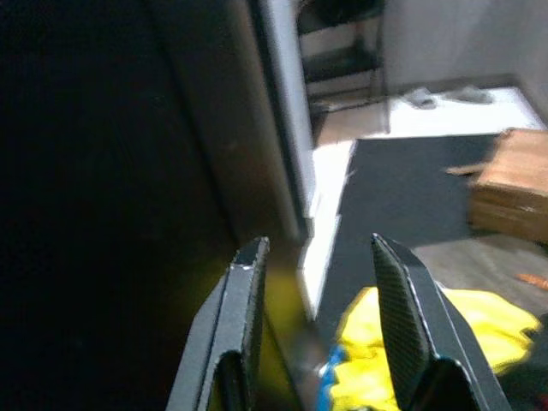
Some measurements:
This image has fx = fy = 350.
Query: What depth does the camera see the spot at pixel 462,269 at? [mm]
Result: about 1060 mm
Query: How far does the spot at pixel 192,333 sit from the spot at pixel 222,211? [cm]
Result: about 17.7 cm
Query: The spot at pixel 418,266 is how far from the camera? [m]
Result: about 0.086 m
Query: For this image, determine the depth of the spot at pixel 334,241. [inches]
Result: about 50.1 in
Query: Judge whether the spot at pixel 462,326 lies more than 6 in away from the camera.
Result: no
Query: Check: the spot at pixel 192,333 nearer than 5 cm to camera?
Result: no
